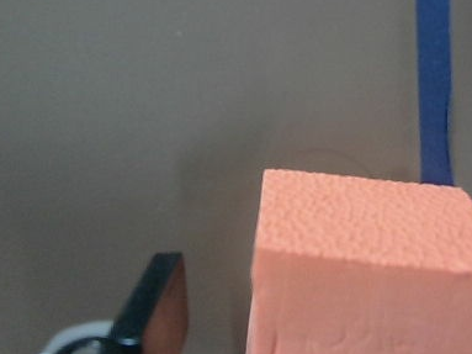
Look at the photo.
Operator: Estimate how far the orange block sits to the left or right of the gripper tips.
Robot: Right: 0.005 m.
